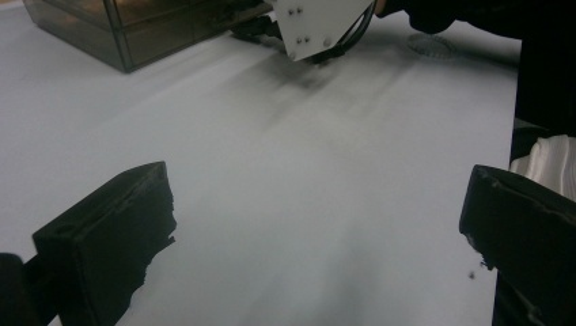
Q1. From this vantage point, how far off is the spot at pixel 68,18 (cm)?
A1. 25.3

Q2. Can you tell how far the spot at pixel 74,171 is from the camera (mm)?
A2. 176

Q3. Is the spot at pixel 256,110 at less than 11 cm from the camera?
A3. No

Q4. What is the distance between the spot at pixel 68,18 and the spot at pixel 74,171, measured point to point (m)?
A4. 0.163

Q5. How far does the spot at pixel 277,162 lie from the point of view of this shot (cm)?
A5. 20.2

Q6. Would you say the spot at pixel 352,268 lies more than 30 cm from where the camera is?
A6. No

